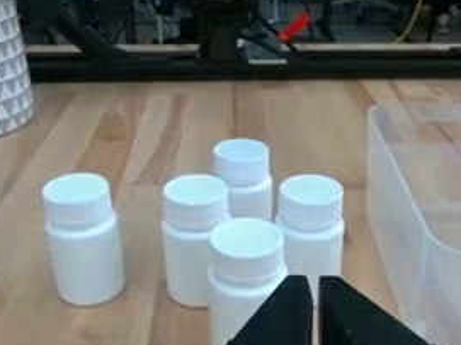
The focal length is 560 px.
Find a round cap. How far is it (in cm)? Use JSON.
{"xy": [194, 194], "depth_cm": 30.2}
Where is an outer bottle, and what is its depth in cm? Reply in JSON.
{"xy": [80, 216], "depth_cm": 29.9}
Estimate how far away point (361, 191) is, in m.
0.462
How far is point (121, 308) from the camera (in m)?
0.328
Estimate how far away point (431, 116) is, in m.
0.402
